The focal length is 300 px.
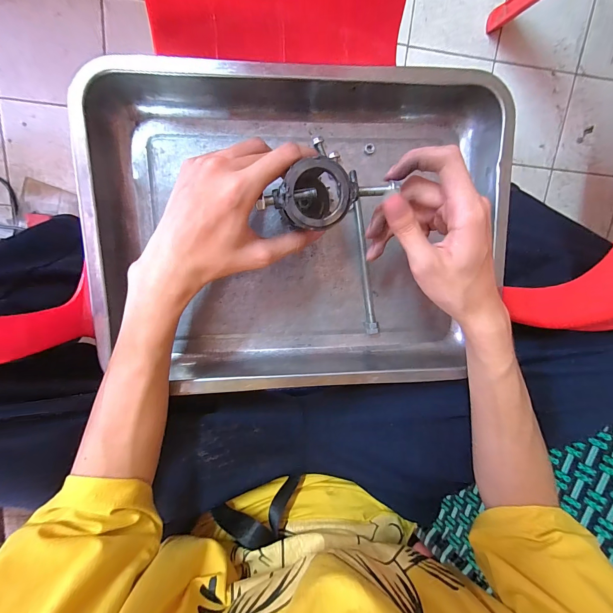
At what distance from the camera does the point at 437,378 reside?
0.314 meters

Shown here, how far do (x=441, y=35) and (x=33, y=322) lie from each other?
87.8cm

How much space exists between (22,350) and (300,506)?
1.055 feet

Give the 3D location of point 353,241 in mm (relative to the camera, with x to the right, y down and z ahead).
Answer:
(51, -70, 327)

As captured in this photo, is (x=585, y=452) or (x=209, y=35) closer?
(x=209, y=35)

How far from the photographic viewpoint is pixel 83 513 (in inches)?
9.34

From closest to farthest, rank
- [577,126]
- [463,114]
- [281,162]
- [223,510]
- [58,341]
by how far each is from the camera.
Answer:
[281,162], [58,341], [463,114], [223,510], [577,126]

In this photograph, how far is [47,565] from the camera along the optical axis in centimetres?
21.1

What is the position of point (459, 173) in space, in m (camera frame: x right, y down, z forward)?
(0.103, -0.090, 0.205)

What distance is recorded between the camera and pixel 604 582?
0.763ft

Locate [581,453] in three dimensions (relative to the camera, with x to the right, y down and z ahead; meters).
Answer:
(0.404, 0.216, 0.445)

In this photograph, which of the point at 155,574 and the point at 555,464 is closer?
the point at 155,574

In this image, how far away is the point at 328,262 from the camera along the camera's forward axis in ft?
1.078

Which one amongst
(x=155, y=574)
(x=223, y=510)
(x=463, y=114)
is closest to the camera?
(x=155, y=574)

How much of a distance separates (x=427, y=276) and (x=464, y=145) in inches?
7.17

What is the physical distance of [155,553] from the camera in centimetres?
25.6

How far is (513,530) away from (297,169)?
1.216 ft

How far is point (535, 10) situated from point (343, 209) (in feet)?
2.905

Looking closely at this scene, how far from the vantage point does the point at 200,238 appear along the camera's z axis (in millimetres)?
217

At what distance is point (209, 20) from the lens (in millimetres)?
282

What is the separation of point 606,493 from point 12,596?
0.652 meters

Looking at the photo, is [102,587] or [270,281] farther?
[270,281]

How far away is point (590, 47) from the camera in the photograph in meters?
0.680
